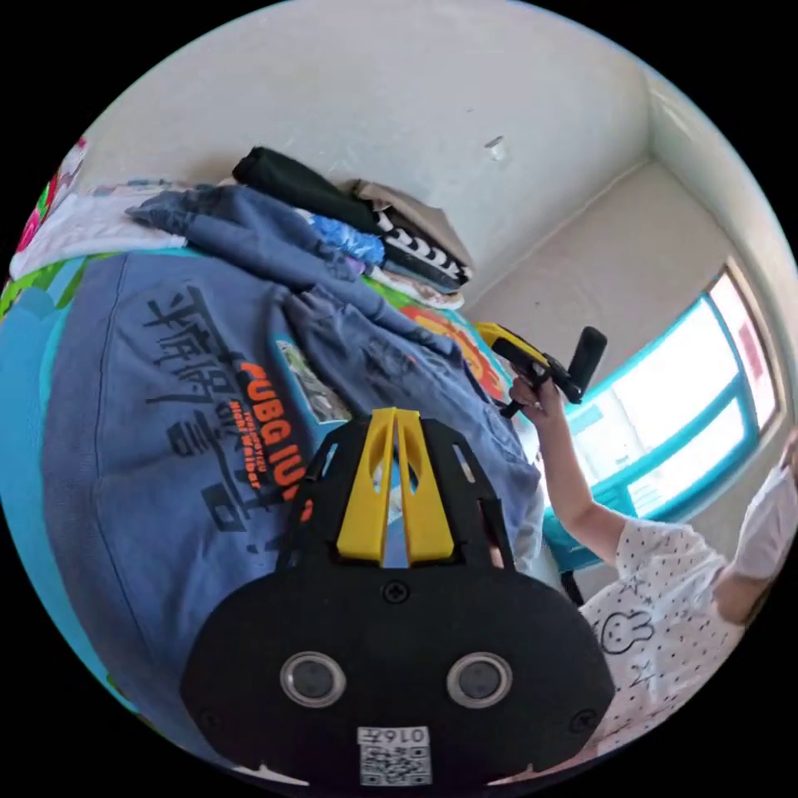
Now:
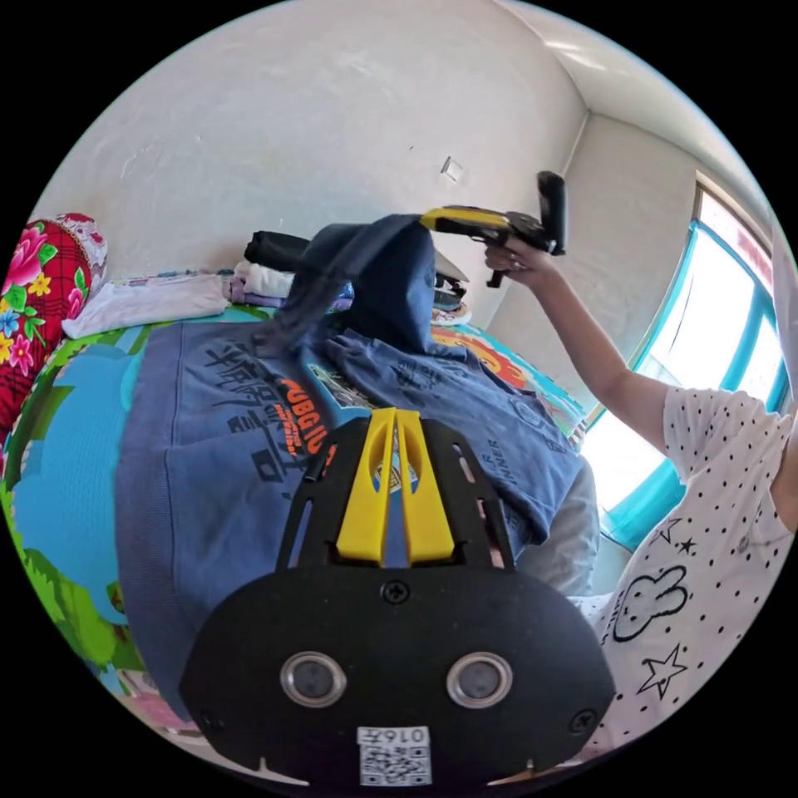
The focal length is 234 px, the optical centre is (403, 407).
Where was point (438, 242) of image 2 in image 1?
[450, 213]
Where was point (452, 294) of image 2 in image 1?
[454, 279]
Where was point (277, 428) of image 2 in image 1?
[234, 447]
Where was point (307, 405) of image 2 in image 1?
[275, 406]
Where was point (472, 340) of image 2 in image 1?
[458, 331]
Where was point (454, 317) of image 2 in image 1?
[446, 302]
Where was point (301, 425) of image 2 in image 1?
[265, 438]
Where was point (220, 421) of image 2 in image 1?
[157, 430]
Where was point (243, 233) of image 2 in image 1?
[240, 146]
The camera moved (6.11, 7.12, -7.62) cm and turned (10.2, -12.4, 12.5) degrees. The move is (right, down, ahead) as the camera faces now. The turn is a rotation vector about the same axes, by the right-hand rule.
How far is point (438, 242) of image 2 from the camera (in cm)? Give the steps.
In image 1: (450, 213)
Lens distortion: too large to triangulate
Estimated depth: about 126.0 cm
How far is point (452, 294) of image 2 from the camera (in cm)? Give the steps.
In image 1: (454, 279)
Lens distortion: too large to triangulate
Estimated depth: about 94.2 cm
